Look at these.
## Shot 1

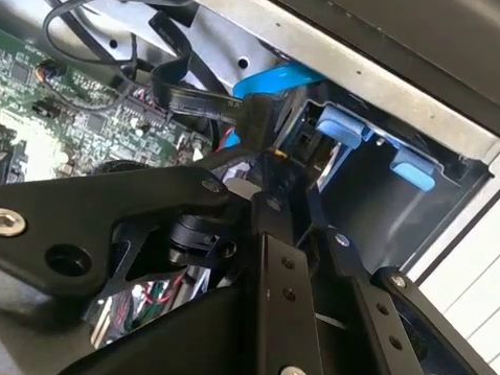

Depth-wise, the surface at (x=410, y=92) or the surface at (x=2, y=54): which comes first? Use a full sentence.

Of the surface at (x=2, y=54) and the surface at (x=410, y=92), the one nearer the lens is the surface at (x=410, y=92).

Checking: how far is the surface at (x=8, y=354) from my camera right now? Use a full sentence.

From the lens, the surface at (x=8, y=354) is about 2.4 inches away.

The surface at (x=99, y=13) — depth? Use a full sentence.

The surface at (x=99, y=13) is at a depth of 7.8 inches.

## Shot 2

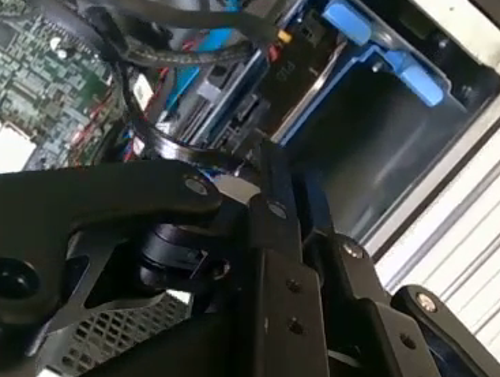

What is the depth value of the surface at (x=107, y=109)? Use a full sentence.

The camera sees the surface at (x=107, y=109) at a depth of 12.6 inches.

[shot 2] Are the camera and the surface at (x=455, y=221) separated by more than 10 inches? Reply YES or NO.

YES

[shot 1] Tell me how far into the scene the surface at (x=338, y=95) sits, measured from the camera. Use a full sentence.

The camera is separated from the surface at (x=338, y=95) by 5.7 inches.

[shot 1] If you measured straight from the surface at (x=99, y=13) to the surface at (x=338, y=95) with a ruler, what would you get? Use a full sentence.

From the surface at (x=99, y=13) to the surface at (x=338, y=95) it is 4.9 inches.

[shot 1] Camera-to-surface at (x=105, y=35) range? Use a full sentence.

The surface at (x=105, y=35) lies at roughly 11.5 inches from the camera.

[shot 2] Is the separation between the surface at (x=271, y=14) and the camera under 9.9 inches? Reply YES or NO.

YES

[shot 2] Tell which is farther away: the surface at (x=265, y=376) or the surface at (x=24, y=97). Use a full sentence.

Comparing the surface at (x=265, y=376) with the surface at (x=24, y=97), the object at greater depth is the surface at (x=24, y=97).

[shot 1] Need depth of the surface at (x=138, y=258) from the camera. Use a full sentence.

The estimated depth of the surface at (x=138, y=258) from the camera is 4.0 inches.

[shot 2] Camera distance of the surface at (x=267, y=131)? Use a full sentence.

Looking through the camera, the surface at (x=267, y=131) is about 7.4 inches away.

